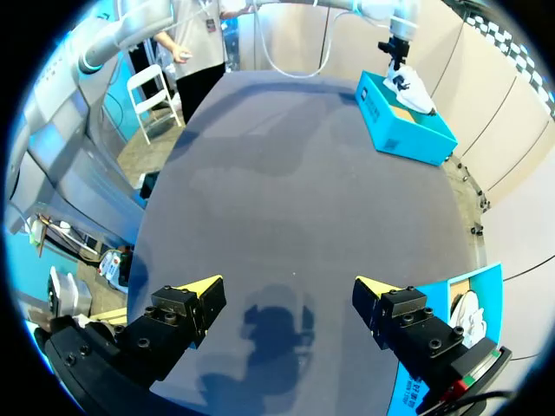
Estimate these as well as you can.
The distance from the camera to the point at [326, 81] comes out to 27.8 inches.
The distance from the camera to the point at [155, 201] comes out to 15.4 inches.
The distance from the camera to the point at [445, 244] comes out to 14.9 inches.
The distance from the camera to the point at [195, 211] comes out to 15.2 inches.
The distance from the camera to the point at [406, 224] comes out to 15.7 inches.
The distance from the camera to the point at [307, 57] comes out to 55.2 inches.
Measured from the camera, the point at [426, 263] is 14.0 inches away.
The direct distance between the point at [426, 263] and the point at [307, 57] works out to 81.1 inches.
